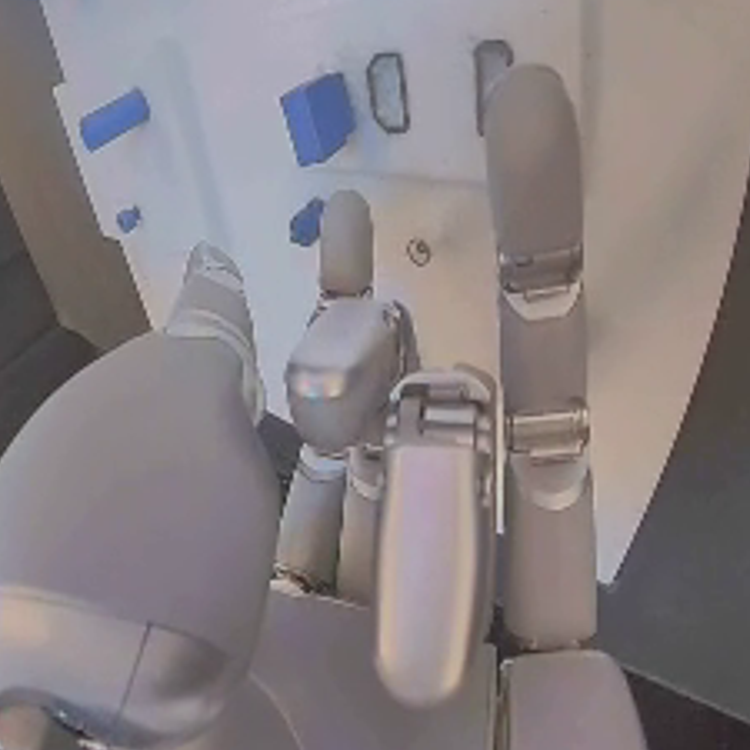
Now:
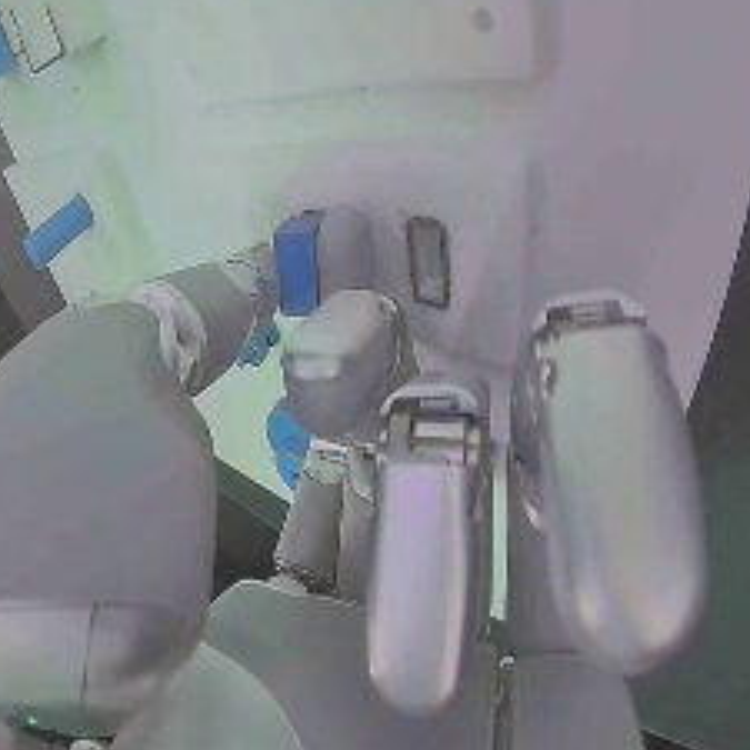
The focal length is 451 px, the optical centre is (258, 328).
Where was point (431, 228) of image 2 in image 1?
[498, 51]
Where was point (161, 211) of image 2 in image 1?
[221, 96]
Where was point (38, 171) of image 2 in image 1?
[91, 76]
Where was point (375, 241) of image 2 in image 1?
[442, 76]
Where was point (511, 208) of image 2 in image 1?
[569, 24]
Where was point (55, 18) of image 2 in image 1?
out of view
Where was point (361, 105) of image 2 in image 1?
out of view
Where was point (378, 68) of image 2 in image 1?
out of view
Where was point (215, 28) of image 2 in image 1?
out of view
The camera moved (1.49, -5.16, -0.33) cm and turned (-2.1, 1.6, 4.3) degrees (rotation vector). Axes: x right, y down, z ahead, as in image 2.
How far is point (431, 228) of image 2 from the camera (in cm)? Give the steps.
Same point in image 1: (498, 51)
Lens distortion: too large to triangulate
Depth by eye ≈ 11.4 cm
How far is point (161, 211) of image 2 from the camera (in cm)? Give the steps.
Same point in image 1: (221, 96)
Lens distortion: too large to triangulate
Depth by eye ≈ 20.6 cm
